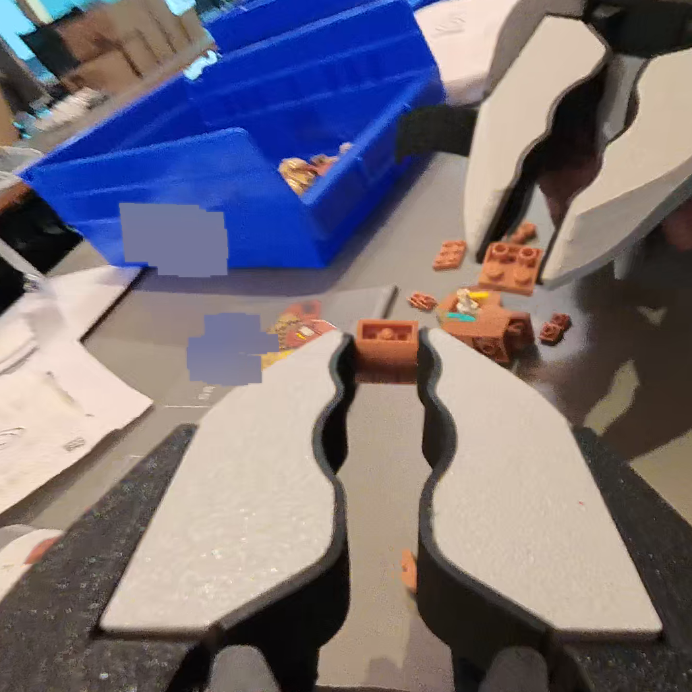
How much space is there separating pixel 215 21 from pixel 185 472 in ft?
2.586

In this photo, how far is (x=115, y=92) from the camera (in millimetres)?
2405

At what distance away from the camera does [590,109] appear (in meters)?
0.179

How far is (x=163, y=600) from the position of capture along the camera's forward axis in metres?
0.065

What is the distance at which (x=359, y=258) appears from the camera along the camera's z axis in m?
0.362

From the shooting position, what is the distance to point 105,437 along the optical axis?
12.49 inches

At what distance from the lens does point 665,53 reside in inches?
6.44

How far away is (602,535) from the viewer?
0.228ft

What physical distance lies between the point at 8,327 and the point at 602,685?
55.7 cm

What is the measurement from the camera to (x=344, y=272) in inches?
13.98

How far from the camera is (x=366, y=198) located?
39.2 centimetres

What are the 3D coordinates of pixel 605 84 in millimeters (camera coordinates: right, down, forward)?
(88, -87, 177)

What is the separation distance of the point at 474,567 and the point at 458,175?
14.41 inches

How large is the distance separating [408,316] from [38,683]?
0.820ft

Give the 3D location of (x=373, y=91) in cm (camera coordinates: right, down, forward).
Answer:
(2.7, -21.7, 47.1)

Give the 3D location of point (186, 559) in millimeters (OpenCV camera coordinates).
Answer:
(-21, 28, 70)
